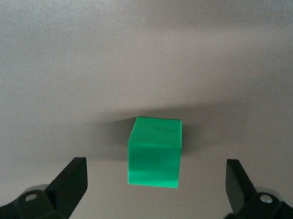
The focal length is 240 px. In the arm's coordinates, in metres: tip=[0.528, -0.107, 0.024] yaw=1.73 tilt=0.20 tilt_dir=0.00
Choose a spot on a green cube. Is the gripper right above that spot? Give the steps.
Green cube: at (155, 151)
Spot straight below the gripper: (156, 173)
Offset right in the image ≈ 0.000 m
Offset up in the image ≈ 0.025 m
Image right, in the arm's axes = (cos(yaw), sin(yaw)) = (cos(1.73), sin(1.73)) = (-0.159, 0.987)
Image up, in the arm's axes = (-sin(yaw), cos(yaw)) = (-0.987, -0.159)
Move = offset right × image right + offset up × image up = 0.000 × (-0.159, 0.987) + 0.025 × (-0.987, -0.159) = (-0.025, -0.004) m
Target = tip + move = (0.528, -0.107) + (-0.025, -0.004) = (0.503, -0.111) m
Distance to move = √((-0.025)² + (-0.004)²) = 0.025 m
Lined up (within 0.02 m)? 0.025 ≥ 0.02, so no
